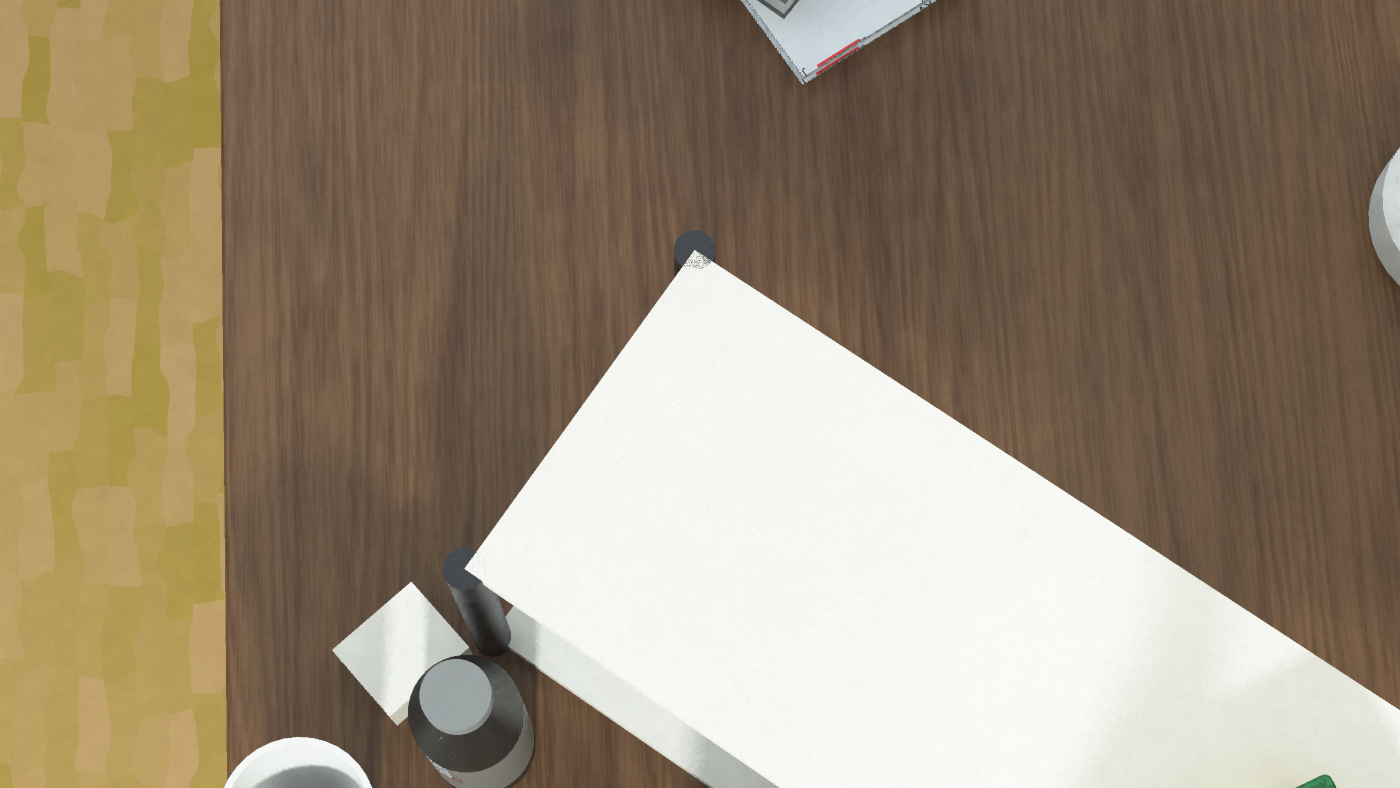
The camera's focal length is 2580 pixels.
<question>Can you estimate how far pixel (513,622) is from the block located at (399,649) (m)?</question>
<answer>0.06 m</answer>
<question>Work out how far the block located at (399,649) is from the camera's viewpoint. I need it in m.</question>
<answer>1.20 m</answer>
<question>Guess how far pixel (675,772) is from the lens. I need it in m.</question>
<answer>1.22 m</answer>
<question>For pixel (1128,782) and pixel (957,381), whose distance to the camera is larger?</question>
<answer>pixel (957,381)</answer>
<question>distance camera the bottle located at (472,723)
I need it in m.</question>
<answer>1.07 m</answer>
